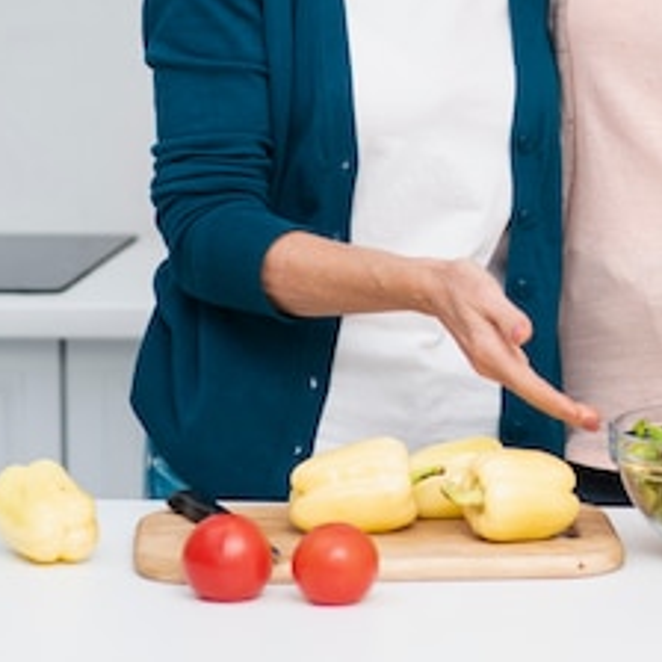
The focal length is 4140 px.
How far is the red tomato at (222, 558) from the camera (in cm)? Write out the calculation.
Endpoints: (182, 557), (273, 557)
True size ~ 6.4 cm
Size in the image = 273 - 182 = 91 px
Depth = focal length * true size / size in the image = 4140 * 6.4 / 91 = 291.2 cm
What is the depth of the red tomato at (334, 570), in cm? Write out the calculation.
Endpoints: (290, 565), (379, 565)
True size ~ 6.2 cm
Size in the image = 379 - 290 = 89 px
Depth = focal length * true size / size in the image = 4140 * 6.2 / 89 = 288.4 cm
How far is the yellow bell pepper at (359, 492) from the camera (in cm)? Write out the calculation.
Endpoints: (287, 505), (417, 505)
True size ~ 9.5 cm
Size in the image = 417 - 287 = 130 px
Depth = focal length * true size / size in the image = 4140 * 9.5 / 130 = 302.5 cm
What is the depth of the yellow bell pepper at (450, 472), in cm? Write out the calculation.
Endpoints: (417, 450), (498, 450)
True size ~ 6.0 cm
Size in the image = 498 - 417 = 81 px
Depth = focal length * true size / size in the image = 4140 * 6.0 / 81 = 306.7 cm
